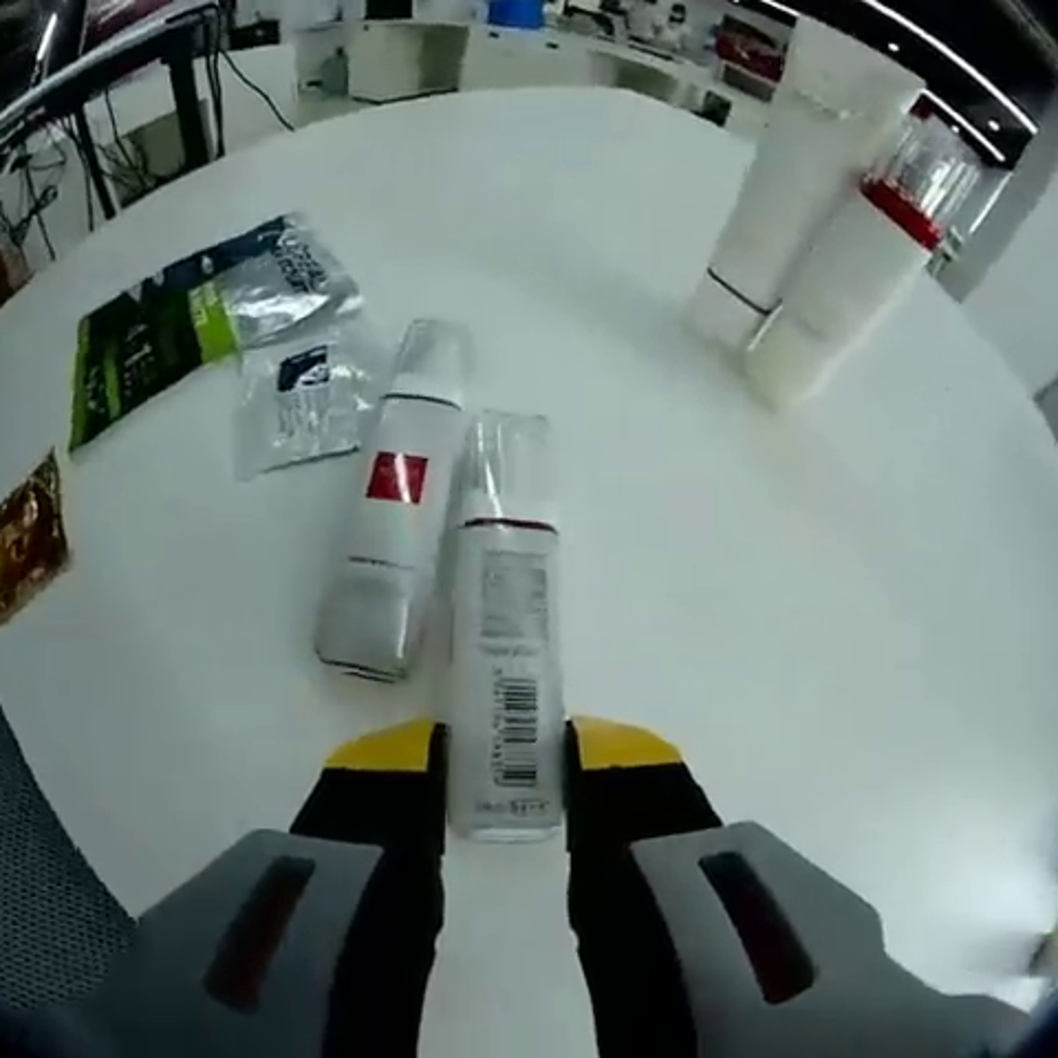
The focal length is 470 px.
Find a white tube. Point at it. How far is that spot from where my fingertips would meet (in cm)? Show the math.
Where the fingertips would meet: at (543, 711), depth ≈ 12.8 cm
White tube: at (508, 695), depth ≈ 10.9 cm
Forward = object depth - fingertip depth = 10.9 - 12.8 = -1.9 cm
Right of the fingertips ≈ -1.0 cm
Down from the fingertips ≈ -1.3 cm
Total distance = √(forward² + right² + down²) = √((-1.9)² + (-1.0)² + (-1.3)²) = 2.5 cm
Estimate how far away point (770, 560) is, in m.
0.171
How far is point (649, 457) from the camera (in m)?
0.183
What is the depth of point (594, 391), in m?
0.194
